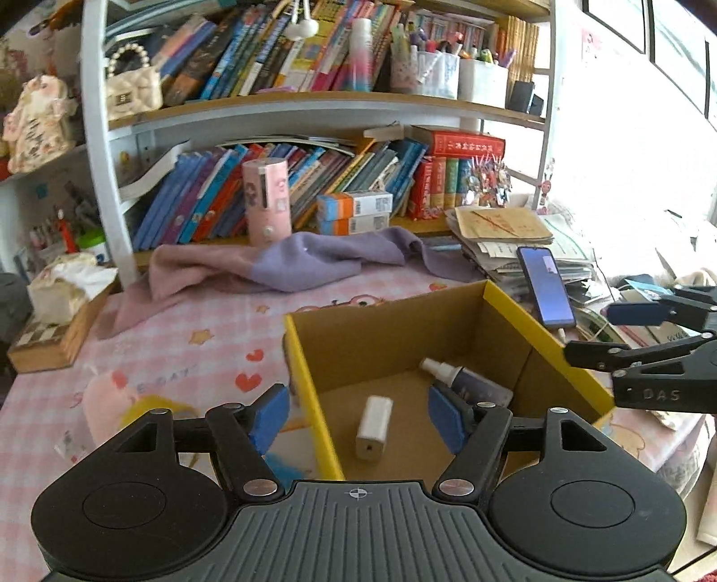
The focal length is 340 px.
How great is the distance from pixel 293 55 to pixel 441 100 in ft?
0.982

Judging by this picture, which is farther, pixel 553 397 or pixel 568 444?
pixel 553 397

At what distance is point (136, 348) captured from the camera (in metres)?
0.431

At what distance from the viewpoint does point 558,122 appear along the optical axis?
612 millimetres

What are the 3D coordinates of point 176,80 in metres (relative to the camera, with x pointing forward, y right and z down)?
(0.444, -0.341, -0.426)

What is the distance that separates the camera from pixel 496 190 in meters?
0.725

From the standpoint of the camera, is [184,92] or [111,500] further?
[184,92]

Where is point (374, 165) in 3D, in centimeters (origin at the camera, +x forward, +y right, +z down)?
(67.1, 3.0, -30.7)

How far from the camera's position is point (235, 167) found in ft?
1.927

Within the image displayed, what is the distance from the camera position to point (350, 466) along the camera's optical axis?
12.24 inches

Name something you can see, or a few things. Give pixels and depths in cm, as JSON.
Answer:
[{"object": "white charger plug", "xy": [374, 425], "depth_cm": 30.0}, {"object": "purple-pink cloth", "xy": [305, 260], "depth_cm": 55.4}, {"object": "pink tube", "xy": [267, 202], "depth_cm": 56.0}, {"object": "phone", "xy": [545, 287], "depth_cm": 51.3}, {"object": "small dark spray bottle", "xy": [466, 381], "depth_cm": 36.7}]

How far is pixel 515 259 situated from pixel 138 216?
755 mm

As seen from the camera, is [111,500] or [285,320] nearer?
[111,500]

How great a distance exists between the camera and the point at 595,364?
0.562 ft

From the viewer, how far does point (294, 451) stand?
1.052 feet

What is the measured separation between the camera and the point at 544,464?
0.203 feet

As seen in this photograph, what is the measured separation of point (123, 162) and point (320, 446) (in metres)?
0.717

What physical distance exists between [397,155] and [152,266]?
554mm
